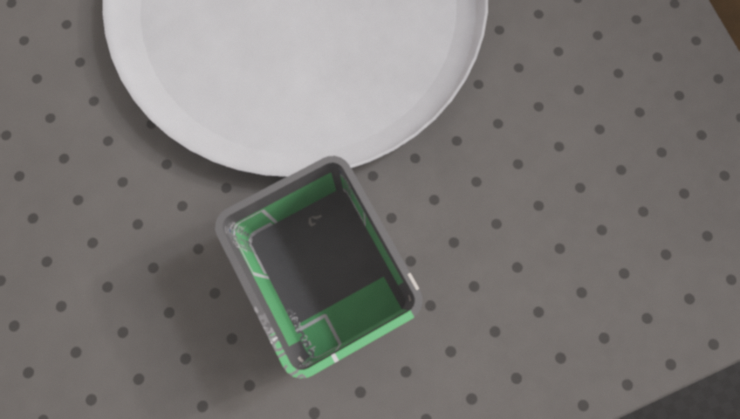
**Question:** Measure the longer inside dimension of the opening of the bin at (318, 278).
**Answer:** 0.086 meters

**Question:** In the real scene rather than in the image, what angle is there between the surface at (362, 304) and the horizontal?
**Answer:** 0 degrees

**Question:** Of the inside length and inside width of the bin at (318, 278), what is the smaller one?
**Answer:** 0.069 meters

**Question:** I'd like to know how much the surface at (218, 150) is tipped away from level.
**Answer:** 29 degrees

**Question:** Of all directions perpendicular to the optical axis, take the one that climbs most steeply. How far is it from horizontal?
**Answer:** 10 degrees

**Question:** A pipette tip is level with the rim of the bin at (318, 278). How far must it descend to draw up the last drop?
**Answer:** 0.068 meters

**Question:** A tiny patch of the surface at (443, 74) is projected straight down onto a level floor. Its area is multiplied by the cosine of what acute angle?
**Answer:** 20 degrees

